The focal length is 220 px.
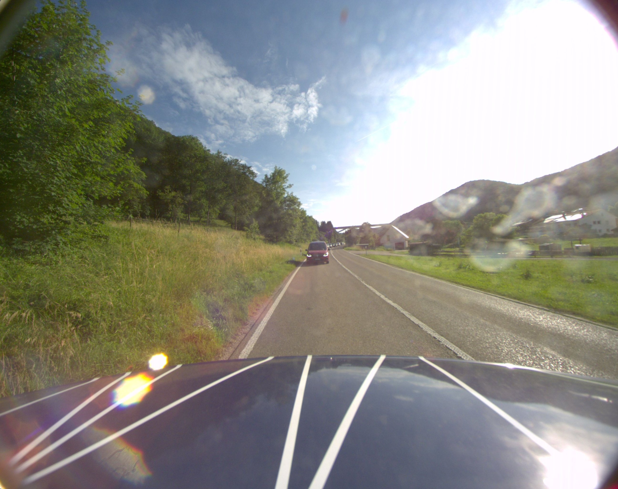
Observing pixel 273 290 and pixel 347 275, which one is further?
pixel 347 275

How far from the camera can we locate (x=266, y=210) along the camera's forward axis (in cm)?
3539

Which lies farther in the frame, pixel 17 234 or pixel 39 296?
pixel 17 234

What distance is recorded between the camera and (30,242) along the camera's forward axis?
17.6 feet

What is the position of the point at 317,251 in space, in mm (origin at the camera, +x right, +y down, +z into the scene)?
(575, 356, 17277)

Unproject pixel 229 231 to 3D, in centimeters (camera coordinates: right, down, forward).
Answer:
(-1678, -324, 4489)

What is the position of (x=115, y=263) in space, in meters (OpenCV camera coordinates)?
(-5.85, 0.50, 6.53)

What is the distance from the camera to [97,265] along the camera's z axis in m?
6.23

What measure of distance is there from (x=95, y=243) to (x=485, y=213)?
64.0m

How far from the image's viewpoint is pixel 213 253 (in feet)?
35.5

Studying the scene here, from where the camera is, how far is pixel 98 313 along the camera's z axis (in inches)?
137

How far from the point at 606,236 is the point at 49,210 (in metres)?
109

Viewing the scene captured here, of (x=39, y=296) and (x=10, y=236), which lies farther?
(x=10, y=236)

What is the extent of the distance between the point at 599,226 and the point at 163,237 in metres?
121

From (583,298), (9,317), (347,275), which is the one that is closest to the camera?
(9,317)

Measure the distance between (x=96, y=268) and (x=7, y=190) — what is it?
2519 millimetres

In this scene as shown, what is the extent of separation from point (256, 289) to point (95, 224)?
4.95 meters

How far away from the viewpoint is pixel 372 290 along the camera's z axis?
7.44 m

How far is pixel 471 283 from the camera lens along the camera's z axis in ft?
26.6

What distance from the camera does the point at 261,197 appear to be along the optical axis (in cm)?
3562

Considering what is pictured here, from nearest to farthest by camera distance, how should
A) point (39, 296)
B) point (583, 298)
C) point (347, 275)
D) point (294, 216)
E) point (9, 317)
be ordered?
point (9, 317) < point (39, 296) < point (583, 298) < point (347, 275) < point (294, 216)

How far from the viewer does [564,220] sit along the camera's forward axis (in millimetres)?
75366

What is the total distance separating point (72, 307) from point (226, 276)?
190 inches
